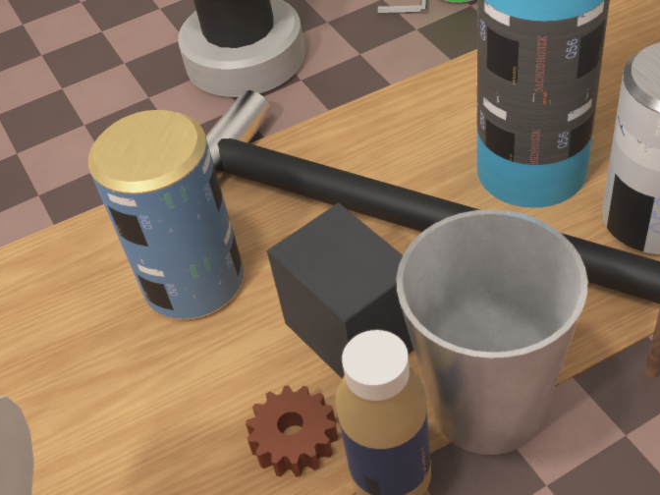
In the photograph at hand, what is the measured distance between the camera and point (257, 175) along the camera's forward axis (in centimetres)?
65.1

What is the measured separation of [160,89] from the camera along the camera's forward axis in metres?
0.75

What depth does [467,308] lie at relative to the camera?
1.693 ft

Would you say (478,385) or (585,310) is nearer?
(478,385)

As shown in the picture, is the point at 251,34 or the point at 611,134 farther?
the point at 251,34

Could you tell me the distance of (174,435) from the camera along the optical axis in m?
0.54

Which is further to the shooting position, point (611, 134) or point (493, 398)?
point (611, 134)

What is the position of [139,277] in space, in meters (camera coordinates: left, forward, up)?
(0.115, 0.573, -0.018)

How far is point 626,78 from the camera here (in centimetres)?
51.9

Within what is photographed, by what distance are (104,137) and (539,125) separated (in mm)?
257

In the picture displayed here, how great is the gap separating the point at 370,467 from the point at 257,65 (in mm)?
358

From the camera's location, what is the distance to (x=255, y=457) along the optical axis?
0.53m

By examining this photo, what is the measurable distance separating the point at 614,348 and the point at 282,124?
0.993 ft

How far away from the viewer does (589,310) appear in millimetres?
563

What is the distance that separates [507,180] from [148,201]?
23.8 cm

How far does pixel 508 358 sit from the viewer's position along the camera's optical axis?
41.6cm

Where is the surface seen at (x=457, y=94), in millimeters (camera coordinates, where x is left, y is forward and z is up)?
(-96, 708, 116)
